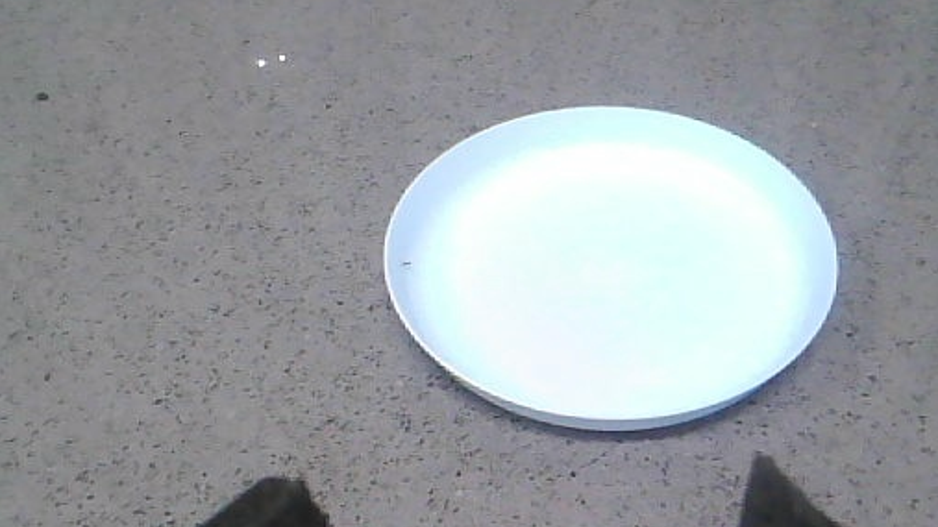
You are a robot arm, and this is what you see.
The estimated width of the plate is 0.180 m.
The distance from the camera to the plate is 0.390 m.
